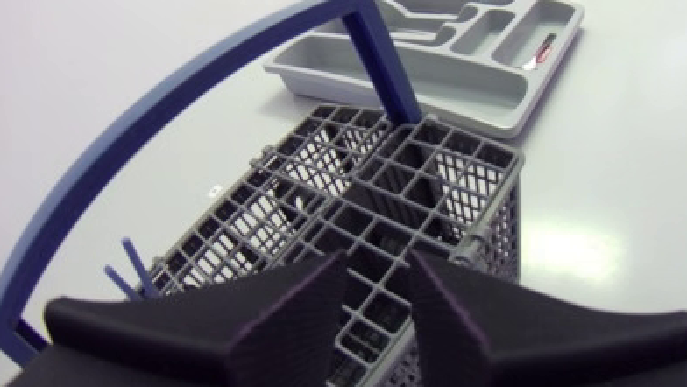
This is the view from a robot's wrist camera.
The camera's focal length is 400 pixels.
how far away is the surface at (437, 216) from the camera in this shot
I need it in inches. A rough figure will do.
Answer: It's 7 inches away.
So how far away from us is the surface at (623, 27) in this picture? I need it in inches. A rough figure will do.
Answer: Maybe 16 inches.
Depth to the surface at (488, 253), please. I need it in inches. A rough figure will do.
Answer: It's roughly 7 inches from the lens.
